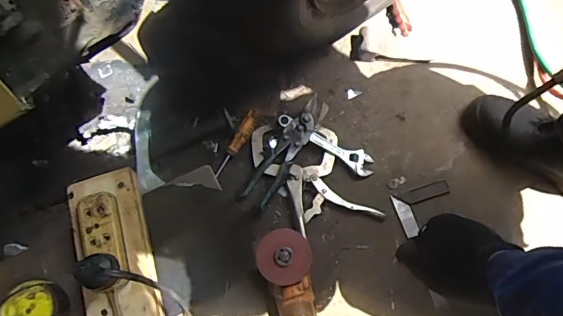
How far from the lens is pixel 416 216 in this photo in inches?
32.43

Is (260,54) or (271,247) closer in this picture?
(271,247)

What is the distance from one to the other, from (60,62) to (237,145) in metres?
0.449

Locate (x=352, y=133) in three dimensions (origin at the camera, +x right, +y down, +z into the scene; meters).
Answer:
(0.138, -0.048, 0.872)

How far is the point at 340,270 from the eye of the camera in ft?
2.616

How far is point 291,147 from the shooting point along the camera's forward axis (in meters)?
0.821

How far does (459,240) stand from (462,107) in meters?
0.480

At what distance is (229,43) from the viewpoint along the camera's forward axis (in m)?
0.994

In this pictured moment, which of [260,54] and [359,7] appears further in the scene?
[260,54]

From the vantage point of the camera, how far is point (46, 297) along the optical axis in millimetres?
490

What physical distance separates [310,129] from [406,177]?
0.205m

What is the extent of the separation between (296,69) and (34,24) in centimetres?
62.1

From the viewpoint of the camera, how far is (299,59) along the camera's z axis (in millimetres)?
956

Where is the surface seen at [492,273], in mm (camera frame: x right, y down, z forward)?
(192, 105, 408)

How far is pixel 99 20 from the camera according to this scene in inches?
16.16

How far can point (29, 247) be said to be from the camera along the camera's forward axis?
2.557ft

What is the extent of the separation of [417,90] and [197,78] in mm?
452

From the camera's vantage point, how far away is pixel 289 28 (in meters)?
1.016

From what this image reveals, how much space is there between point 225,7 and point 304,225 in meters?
0.541

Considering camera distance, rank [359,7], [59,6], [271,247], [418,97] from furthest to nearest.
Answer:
1. [418,97]
2. [359,7]
3. [271,247]
4. [59,6]

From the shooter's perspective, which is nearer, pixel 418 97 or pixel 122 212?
pixel 122 212

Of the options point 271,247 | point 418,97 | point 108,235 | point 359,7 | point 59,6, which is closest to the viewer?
point 59,6

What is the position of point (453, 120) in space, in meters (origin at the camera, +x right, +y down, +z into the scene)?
(0.341, -0.074, 0.887)
